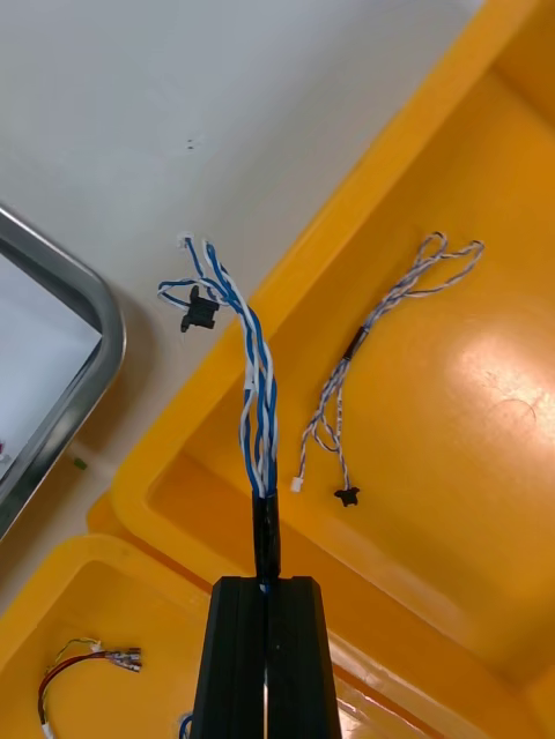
<question>In this picture, how far from the camera is the spot at pixel (199, 639) (m)?</question>
<answer>about 0.297 m</answer>
<question>Find the depth of the spot at pixel (234, 156). Answer in m.</question>
<answer>about 0.236 m</answer>
<question>Give the 3D distance separating the spot at pixel (47, 219) and the spot at pixel (383, 610). Answer in m.</question>
<answer>about 0.296 m</answer>
<question>At what distance from the camera does the spot at pixel (47, 219) appear (m)?</question>
<answer>about 0.239 m</answer>
<question>is the spot at pixel (515, 157) nearer to camera compared to the spot at pixel (383, 610)</question>
<answer>yes</answer>
